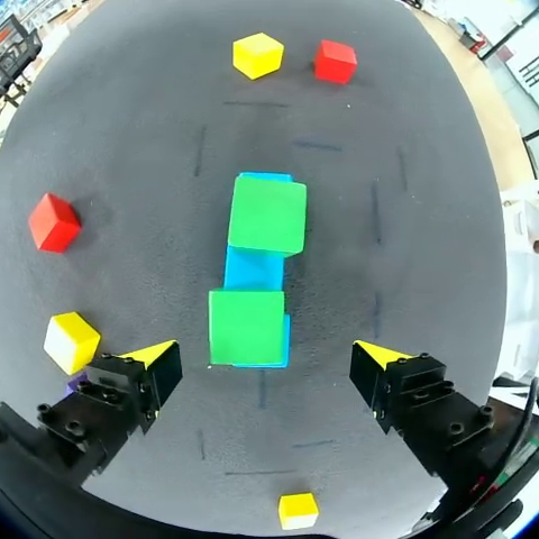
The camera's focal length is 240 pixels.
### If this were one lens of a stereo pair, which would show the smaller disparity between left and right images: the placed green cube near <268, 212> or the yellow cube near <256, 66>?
the yellow cube

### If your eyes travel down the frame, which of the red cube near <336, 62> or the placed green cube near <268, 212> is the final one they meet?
the placed green cube

